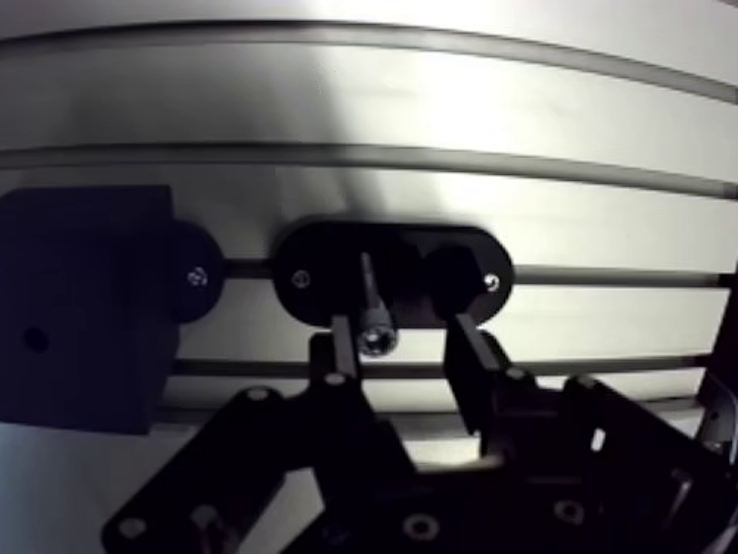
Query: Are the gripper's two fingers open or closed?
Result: Open
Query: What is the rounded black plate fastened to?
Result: The slotted metallic surface
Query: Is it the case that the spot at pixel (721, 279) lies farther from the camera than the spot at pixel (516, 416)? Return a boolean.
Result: True
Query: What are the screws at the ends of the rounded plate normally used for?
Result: They hold the plate firmly in place.
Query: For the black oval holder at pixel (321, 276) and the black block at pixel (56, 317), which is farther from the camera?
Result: The black oval holder.
